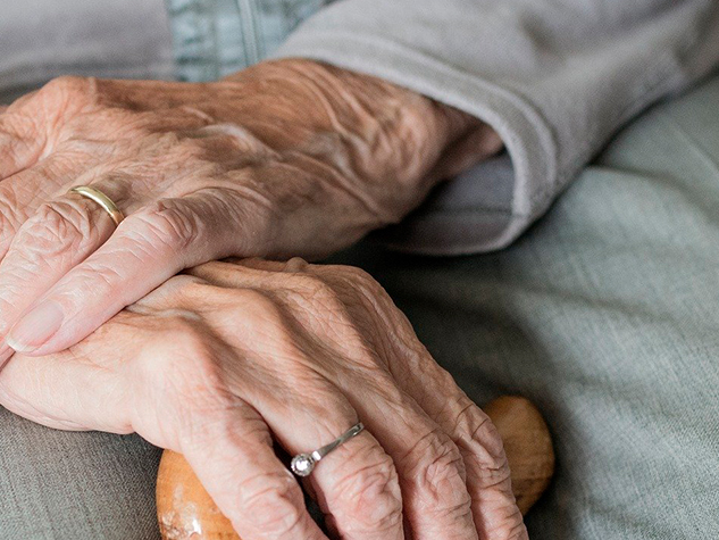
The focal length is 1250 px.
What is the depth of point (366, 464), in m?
0.32
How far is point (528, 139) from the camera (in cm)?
42.1
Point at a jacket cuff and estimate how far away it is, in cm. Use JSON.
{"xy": [479, 183], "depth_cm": 44.0}
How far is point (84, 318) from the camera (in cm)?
32.7
